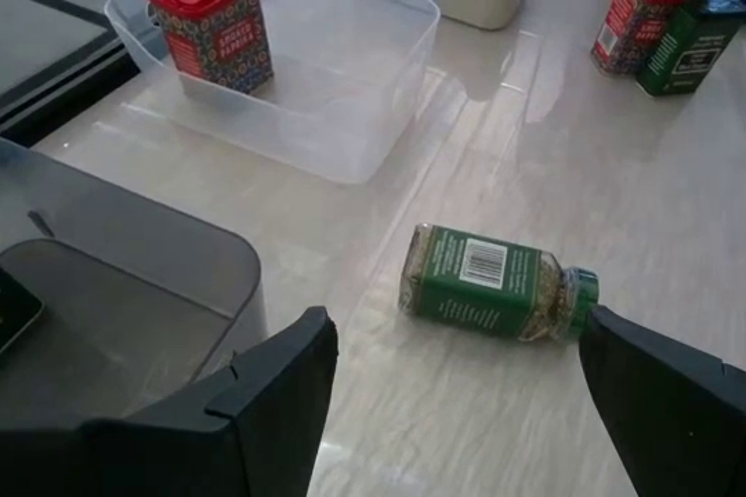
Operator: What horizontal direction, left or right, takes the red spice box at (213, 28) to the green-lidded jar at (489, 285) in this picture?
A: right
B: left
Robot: A
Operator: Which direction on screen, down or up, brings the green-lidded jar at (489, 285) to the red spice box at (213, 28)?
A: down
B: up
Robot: B
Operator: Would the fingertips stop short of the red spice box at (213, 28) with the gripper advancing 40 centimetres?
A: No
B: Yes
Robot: A
